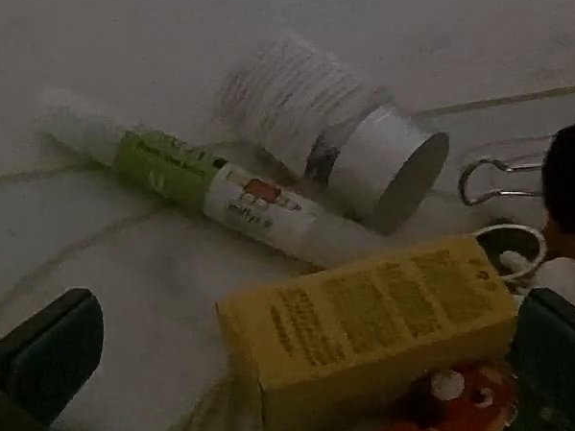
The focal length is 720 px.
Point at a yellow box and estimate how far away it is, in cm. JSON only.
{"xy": [326, 350], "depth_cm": 16.7}
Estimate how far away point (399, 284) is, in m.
0.18
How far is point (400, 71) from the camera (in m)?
0.29
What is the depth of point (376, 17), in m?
0.32
